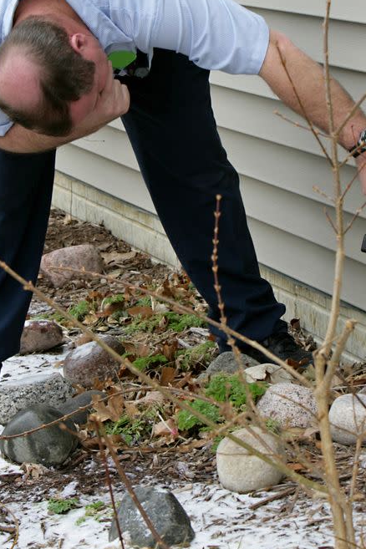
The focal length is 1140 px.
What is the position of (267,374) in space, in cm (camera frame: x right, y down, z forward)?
(28, 33, 382)

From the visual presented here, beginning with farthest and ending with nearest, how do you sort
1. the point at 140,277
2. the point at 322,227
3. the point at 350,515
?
the point at 140,277
the point at 322,227
the point at 350,515

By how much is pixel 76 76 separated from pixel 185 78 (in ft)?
2.33

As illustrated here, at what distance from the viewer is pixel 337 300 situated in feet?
7.87

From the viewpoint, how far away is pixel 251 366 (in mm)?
3859

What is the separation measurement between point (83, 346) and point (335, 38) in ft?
4.91

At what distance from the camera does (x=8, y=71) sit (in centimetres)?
286

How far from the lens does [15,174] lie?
3494 millimetres

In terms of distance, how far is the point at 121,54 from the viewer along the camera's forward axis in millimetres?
3197

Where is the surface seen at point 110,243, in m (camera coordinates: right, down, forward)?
(-0.35, -0.15, 5.56)

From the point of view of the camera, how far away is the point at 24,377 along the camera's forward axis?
13.8ft

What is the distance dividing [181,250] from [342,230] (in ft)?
4.68

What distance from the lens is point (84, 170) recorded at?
230 inches

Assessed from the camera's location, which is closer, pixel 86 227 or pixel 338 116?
pixel 338 116

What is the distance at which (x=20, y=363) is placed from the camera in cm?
441

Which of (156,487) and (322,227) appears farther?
(322,227)

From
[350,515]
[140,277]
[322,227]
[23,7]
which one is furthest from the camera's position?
[140,277]

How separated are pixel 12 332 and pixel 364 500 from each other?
1.31m

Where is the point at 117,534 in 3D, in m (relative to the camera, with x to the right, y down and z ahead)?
(-0.17, 0.67, 3.03)

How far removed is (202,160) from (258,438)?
133 centimetres

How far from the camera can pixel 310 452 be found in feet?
11.0

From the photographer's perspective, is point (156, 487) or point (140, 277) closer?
point (156, 487)

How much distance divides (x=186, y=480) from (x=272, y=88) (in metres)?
1.16
